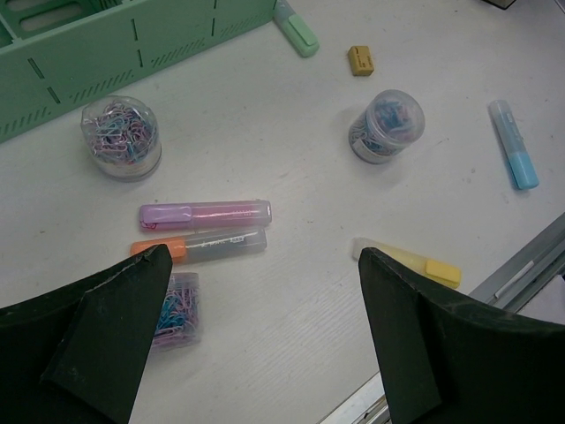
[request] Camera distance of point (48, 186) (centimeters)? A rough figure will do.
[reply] 30 cm
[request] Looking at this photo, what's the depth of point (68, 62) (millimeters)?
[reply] 267 mm
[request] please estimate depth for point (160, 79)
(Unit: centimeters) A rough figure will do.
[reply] 34 cm
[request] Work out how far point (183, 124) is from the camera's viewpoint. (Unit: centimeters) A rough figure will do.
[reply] 34 cm
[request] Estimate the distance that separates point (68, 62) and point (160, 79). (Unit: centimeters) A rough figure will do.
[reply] 9 cm
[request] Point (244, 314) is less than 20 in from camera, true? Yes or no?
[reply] yes
